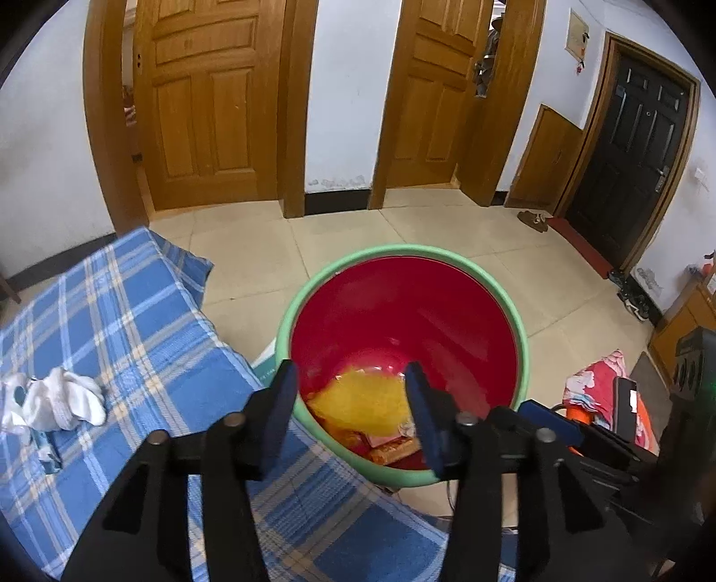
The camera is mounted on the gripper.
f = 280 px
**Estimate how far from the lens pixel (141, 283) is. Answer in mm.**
219 mm

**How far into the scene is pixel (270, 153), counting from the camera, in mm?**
1212 mm

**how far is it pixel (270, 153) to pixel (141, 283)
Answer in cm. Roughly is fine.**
124 cm

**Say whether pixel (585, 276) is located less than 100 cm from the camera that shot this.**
no

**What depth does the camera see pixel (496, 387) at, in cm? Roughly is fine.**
26 cm

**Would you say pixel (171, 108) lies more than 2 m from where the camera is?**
no

